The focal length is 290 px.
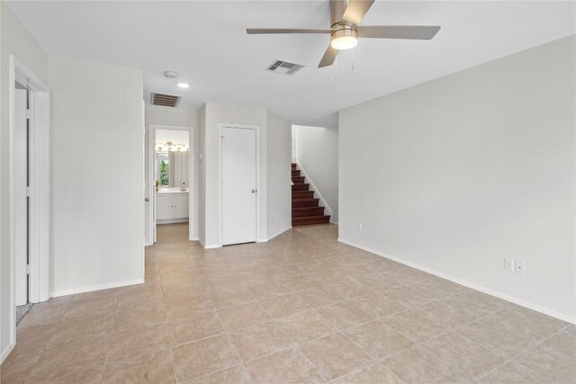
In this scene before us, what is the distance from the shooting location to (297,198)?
26.2ft

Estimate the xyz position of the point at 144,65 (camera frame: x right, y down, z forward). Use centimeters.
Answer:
(-161, -142, 323)

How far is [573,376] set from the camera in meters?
1.84

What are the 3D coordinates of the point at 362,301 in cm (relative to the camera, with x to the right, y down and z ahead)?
(75, 111, 291)

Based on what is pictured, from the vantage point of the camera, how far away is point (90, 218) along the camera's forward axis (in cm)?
313

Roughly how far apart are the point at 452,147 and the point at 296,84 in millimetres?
2137

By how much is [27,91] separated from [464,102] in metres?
4.61

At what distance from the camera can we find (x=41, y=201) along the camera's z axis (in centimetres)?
285

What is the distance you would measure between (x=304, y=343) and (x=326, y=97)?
3.58 metres

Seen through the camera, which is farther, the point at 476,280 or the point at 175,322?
the point at 476,280

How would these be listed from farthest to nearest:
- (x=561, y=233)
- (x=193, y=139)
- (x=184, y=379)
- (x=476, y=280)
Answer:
(x=193, y=139) > (x=476, y=280) > (x=561, y=233) > (x=184, y=379)

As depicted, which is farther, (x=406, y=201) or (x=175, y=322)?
(x=406, y=201)

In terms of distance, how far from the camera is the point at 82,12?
7.23 ft

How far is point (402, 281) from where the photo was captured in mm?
3484

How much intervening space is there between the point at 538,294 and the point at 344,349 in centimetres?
206

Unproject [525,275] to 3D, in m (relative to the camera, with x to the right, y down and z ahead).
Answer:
(2.32, 0.82, 2.83)

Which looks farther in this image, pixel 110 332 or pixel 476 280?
pixel 476 280

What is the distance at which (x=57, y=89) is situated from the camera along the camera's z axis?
2.99 meters

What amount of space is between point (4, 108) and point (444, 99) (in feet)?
14.0

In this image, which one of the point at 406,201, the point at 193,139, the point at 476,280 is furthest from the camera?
the point at 193,139

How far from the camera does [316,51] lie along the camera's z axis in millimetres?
2879

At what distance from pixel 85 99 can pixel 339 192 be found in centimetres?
412

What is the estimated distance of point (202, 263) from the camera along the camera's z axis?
13.6 ft
